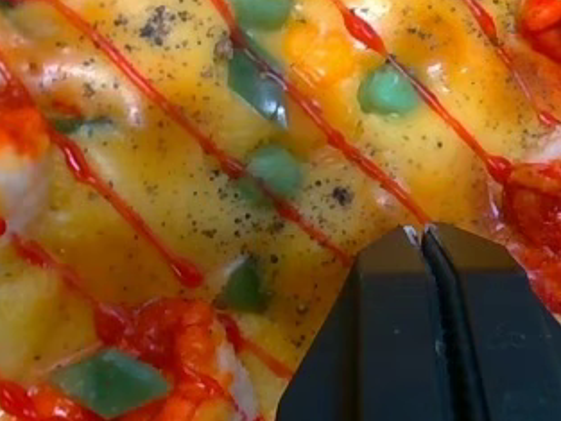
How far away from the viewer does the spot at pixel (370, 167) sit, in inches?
4.3 in
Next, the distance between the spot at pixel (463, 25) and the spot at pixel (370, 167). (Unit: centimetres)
3.0 cm
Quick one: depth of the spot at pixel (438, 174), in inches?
4.4 in
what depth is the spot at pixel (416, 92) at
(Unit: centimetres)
11.2 cm
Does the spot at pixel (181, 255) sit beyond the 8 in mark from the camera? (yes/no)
No
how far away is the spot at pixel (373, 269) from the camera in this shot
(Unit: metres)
0.088 m
